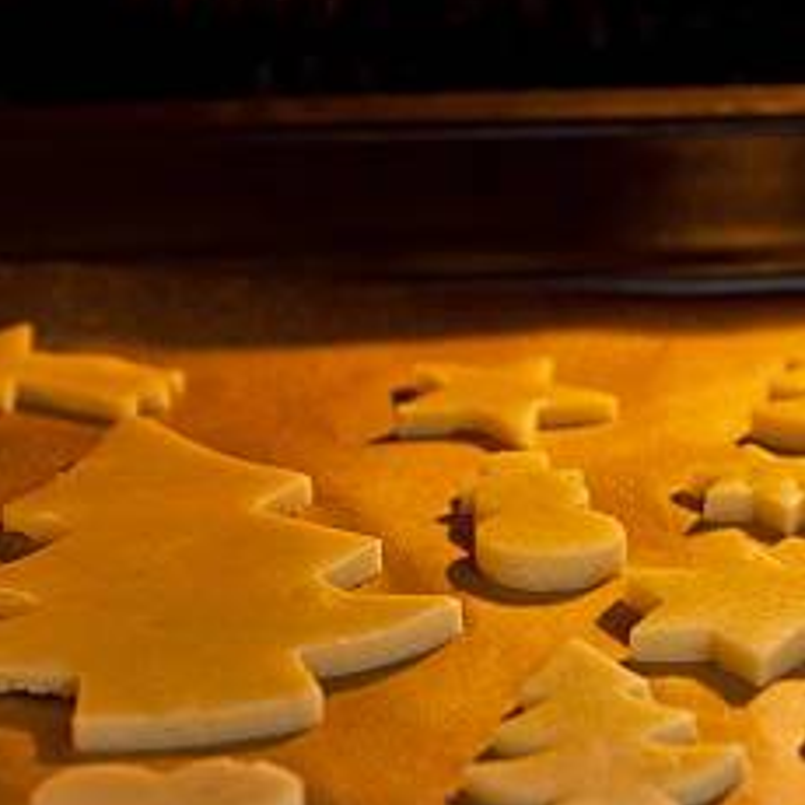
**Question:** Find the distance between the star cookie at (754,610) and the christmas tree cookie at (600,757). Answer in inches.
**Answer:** 2.5

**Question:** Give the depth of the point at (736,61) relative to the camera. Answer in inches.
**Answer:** 45.8

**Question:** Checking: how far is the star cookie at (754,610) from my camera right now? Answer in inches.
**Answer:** 36.8

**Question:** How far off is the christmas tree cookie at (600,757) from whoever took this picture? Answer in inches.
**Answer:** 34.7

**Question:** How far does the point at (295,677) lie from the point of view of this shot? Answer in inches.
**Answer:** 35.7

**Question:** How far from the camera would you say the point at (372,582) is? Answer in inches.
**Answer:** 37.8

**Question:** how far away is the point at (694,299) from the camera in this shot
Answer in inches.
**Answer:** 42.6

